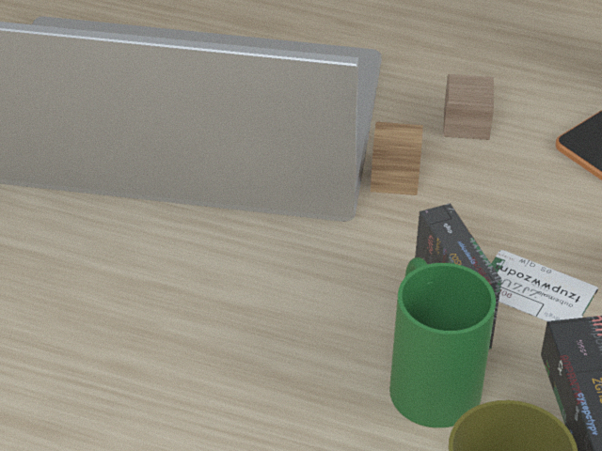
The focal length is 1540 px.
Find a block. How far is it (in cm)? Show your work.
Position in the image: (396, 158)
Edges: (393, 192), (399, 123)
Size in pixels = sqrt((399 - 393)^2 + (192 - 123)^2) = 69 px
Actual size: about 5.9 cm
Depth = focal length * actual size / size in pixels = 1540 * 5.9 / 69 = 131.7 cm
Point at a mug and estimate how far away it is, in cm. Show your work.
Position in the image: (439, 358)
Edges: (427, 427), (452, 263)
Size in pixels = sqrt((452 - 427)^2 + (427 - 263)^2) = 166 px
Actual size: about 12.3 cm
Depth = focal length * actual size / size in pixels = 1540 * 12.3 / 166 = 114.1 cm
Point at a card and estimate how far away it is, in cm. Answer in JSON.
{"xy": [541, 288], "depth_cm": 122.6}
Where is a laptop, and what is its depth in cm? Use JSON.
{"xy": [185, 116], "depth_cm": 118.2}
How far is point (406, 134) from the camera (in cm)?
128.3
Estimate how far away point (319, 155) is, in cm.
120.1
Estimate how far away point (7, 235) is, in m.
1.261
